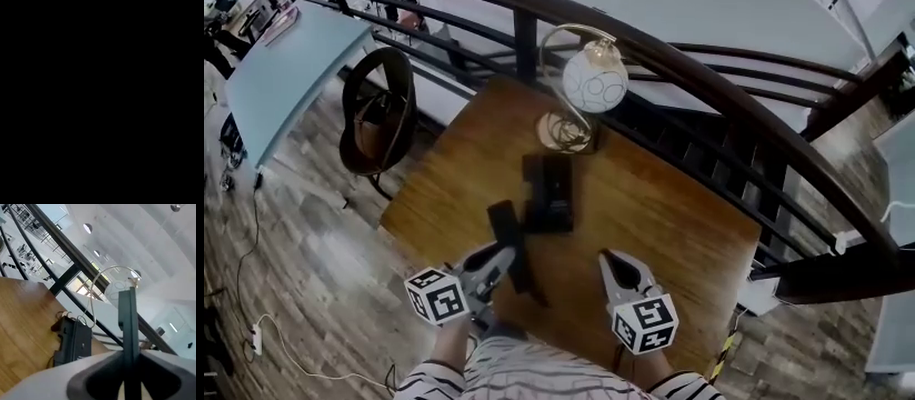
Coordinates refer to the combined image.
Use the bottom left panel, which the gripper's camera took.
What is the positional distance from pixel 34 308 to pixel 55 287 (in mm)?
318

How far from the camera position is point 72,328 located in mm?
336

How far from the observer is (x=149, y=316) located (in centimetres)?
334.1

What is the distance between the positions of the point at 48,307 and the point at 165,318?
12.432 feet

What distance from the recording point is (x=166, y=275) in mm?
3699

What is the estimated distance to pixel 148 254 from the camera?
3789 millimetres

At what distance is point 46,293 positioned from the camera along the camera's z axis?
0.55 meters

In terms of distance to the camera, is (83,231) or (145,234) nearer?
(145,234)

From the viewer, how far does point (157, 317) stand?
3004 mm

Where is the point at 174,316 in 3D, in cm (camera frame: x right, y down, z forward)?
(289.0, 57.7, 302.2)

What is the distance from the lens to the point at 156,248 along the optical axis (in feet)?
10.38

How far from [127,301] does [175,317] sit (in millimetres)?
4156

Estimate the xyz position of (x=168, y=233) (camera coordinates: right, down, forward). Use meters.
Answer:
(2.112, -2.291, 2.292)

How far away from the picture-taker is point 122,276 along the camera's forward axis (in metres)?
5.66

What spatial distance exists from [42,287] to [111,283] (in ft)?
1.28

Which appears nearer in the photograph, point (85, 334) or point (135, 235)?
point (85, 334)

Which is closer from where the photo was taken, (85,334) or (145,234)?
(85,334)
